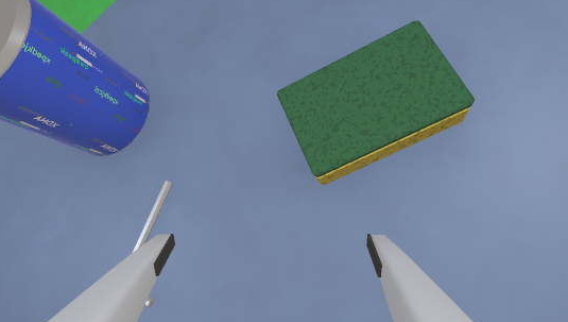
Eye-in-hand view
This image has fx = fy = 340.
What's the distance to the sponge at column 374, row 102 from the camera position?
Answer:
About 0.196 m.
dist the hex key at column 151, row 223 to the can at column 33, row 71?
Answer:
My estimate is 0.117 m.
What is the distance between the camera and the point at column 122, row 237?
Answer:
It's about 0.248 m away.
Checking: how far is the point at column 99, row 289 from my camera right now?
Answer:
About 0.111 m from the camera.
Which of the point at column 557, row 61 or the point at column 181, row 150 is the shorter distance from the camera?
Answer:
The nearer one is the point at column 557, row 61.
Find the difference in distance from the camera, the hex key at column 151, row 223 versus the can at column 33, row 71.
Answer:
0.059 m behind.
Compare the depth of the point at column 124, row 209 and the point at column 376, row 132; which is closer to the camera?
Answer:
The point at column 376, row 132, I think.
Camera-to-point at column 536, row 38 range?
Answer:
Looks like 0.210 m.
